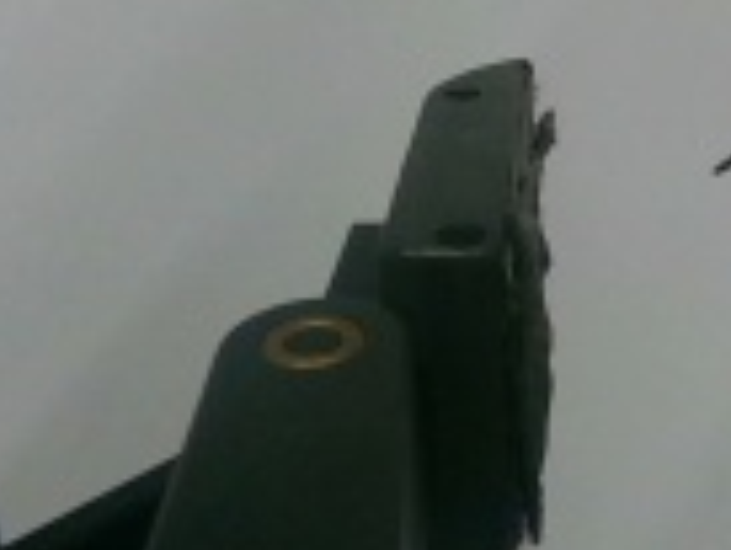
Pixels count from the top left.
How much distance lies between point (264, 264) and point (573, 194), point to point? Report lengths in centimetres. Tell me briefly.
Between point (264, 264) and point (573, 194), the distance is 5.4 cm.

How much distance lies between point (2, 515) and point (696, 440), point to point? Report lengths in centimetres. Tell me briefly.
Between point (2, 515) and point (696, 440), the distance is 11.1 cm.

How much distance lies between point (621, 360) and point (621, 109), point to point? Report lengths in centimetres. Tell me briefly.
Between point (621, 360) and point (621, 109), the distance is 4.5 cm.

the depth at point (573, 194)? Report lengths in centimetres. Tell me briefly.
Along the camera's viewing axis, point (573, 194) is 20.0 cm out.

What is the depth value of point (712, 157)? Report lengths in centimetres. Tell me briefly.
The camera sees point (712, 157) at a depth of 20.0 cm.

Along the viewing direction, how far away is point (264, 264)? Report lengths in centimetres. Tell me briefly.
The z-distance from the camera to point (264, 264) is 20.1 cm.

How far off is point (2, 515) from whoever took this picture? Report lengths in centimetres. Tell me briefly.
Point (2, 515) lies at roughly 19.6 cm from the camera.

